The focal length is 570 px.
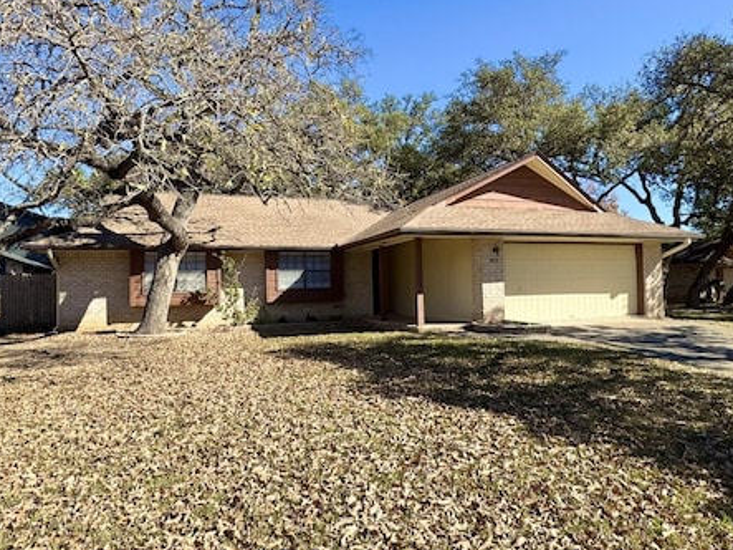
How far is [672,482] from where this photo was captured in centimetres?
491

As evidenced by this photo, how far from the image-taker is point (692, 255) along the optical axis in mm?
30744

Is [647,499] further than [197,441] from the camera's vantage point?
No

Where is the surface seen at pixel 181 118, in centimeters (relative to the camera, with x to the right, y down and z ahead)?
(-275, -232, 814)

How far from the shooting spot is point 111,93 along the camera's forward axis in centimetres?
690

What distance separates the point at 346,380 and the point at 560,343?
16.3ft

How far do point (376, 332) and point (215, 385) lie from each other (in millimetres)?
6662

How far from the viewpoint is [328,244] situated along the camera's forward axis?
1752 centimetres

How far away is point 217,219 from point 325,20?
8.42 metres

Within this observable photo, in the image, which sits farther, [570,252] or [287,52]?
[570,252]

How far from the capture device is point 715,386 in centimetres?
788

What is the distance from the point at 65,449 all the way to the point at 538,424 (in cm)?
492

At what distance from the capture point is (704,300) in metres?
31.1

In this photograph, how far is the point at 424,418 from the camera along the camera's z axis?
663cm

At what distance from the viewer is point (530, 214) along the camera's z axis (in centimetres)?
1620

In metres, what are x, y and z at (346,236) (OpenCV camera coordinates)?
(-0.66, -1.29, 18.38)

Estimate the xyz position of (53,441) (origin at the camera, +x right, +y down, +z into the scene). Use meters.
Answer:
(-3.31, 1.75, 6.01)

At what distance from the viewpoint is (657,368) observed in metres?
9.01

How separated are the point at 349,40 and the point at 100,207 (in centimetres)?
714

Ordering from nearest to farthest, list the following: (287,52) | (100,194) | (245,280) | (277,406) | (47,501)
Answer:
(47,501) < (277,406) < (287,52) < (100,194) < (245,280)

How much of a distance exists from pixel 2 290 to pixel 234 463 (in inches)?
583

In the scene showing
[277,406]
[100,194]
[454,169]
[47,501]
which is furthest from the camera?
[454,169]

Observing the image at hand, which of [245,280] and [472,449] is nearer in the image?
[472,449]
